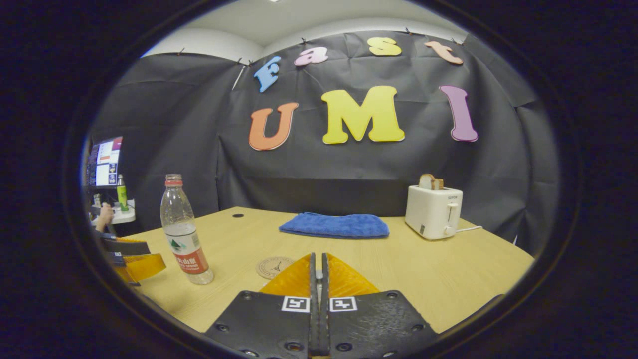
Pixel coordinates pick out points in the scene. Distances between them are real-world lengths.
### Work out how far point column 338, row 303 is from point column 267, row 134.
35.9 inches

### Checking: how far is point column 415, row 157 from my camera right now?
21.6 inches

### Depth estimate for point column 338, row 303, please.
2.4 inches

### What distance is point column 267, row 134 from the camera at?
32.5 inches

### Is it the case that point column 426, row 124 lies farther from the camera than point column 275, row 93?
No

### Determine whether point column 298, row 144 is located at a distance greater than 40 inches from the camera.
No

